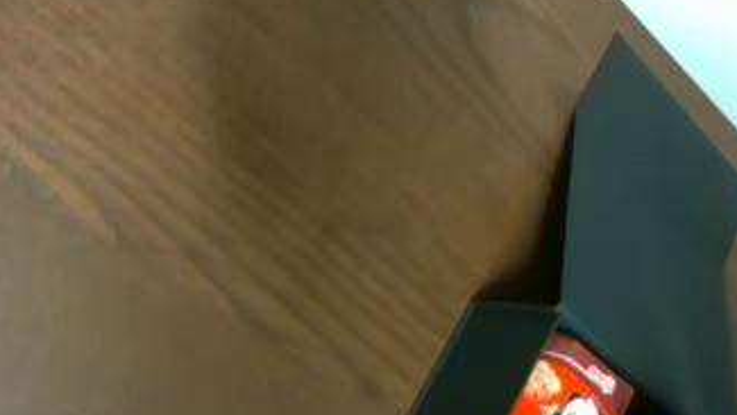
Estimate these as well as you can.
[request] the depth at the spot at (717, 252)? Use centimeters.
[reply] approx. 59.3 cm
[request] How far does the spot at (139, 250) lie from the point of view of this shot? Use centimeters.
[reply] approx. 38.4 cm
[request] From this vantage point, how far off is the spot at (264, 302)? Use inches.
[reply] approx. 16.3 in
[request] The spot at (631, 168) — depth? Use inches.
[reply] approx. 21.4 in
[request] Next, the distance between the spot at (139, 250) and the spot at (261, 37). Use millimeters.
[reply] approx. 137 mm
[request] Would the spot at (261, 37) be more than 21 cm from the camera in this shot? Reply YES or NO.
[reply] YES
